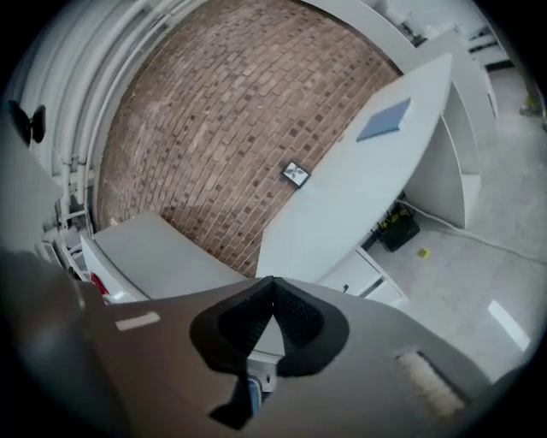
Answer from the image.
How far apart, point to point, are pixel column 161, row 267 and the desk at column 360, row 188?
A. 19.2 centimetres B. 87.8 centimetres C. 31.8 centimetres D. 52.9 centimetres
B
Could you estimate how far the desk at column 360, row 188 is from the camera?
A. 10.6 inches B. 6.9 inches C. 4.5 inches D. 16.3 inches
A
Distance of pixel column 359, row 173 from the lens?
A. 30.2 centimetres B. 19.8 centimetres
A
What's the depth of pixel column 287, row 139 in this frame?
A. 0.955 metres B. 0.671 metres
B
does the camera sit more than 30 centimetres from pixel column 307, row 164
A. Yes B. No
A
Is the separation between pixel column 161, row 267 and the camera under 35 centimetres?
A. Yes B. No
B
